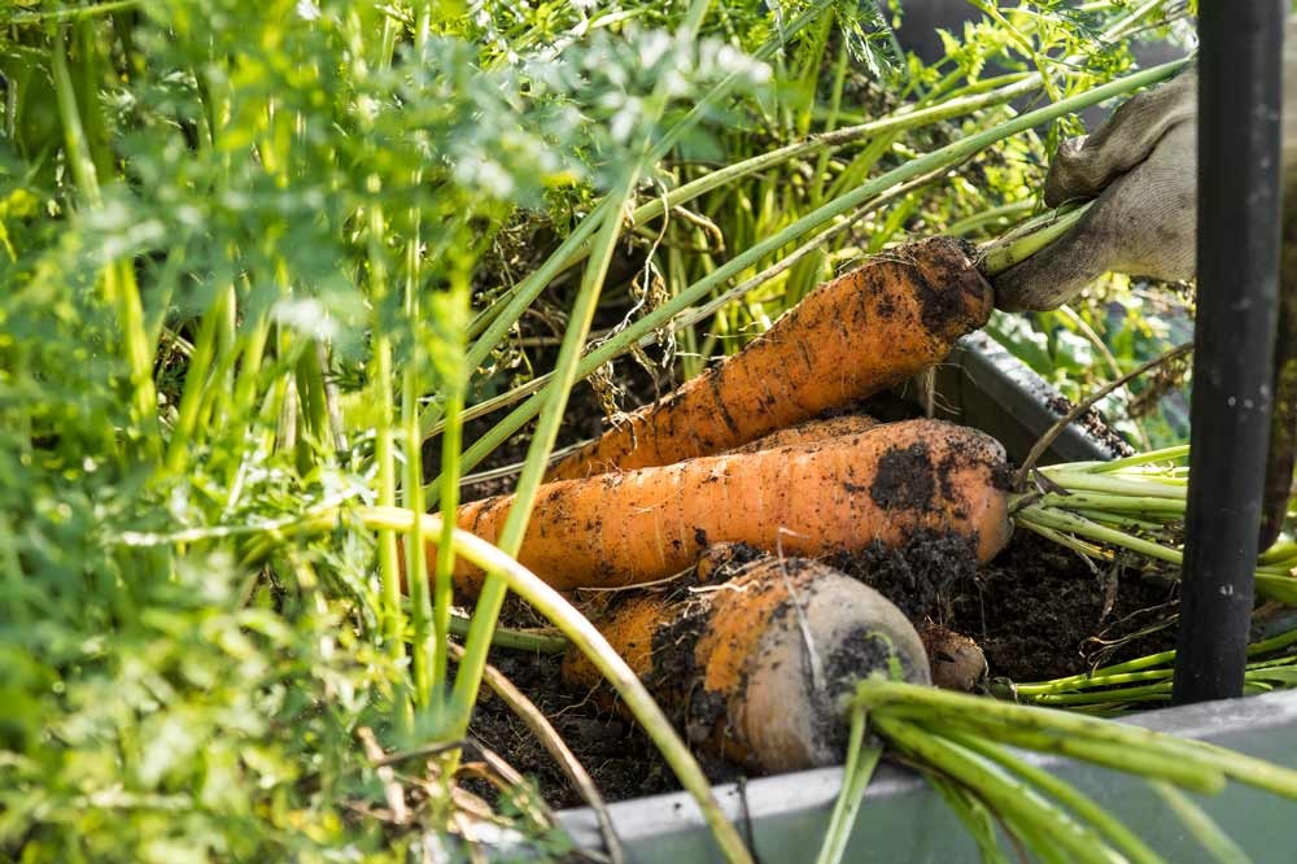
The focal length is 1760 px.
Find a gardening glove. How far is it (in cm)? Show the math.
Position in the image: (1125, 201)
Edge pixels: (1039, 308), (1195, 72)
Size in pixels = sqrt((1195 - 1039)^2 + (308 - 72)^2) = 283 px
True size: about 7.9 cm
Distance from the camera = focal length * true size / size in pixels = 1760 * 7.9 / 283 = 49.1 cm
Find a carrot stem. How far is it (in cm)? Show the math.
Position in the image: (807, 226)
Edge pixels: (464, 454), (1186, 60)
Size in pixels = sqrt((1186 - 464)^2 + (454 - 60)^2) = 823 px
True size: about 23.6 cm
Distance from the camera = focal length * true size / size in pixels = 1760 * 23.6 / 823 = 50.5 cm
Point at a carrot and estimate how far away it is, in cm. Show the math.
Position in the image: (759, 506)
Edge pixels: (432, 553), (1004, 471)
Size in pixels = sqrt((1004 - 432)^2 + (553 - 471)^2) = 578 px
True size: about 16.3 cm
Distance from the camera = focal length * true size / size in pixels = 1760 * 16.3 / 578 = 49.6 cm
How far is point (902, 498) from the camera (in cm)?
48.1
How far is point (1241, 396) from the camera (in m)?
0.39
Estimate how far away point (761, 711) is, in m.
0.42
